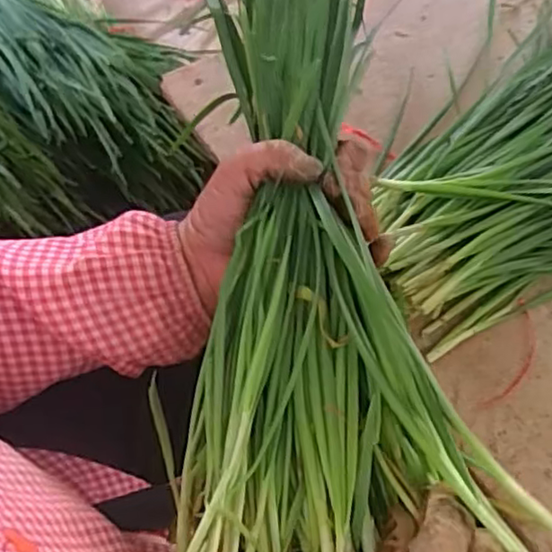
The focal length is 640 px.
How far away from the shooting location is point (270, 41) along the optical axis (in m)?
0.371

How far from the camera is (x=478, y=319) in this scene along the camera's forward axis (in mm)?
486

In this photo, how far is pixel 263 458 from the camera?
287mm

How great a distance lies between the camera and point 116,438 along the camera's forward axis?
51.9cm

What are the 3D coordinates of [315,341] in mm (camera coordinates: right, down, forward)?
(21, 34, 310)

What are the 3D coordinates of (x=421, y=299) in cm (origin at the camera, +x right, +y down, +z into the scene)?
(10.8, 1.9, 45.4)

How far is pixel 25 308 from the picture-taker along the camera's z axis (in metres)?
0.347

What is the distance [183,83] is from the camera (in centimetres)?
61.6

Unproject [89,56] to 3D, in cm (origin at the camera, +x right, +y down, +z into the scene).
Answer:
(-22.4, -26.7, 85.8)

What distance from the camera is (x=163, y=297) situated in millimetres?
358

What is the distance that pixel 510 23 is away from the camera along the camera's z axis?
67.0 cm

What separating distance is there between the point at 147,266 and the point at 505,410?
284mm

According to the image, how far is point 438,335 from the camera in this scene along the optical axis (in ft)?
1.588
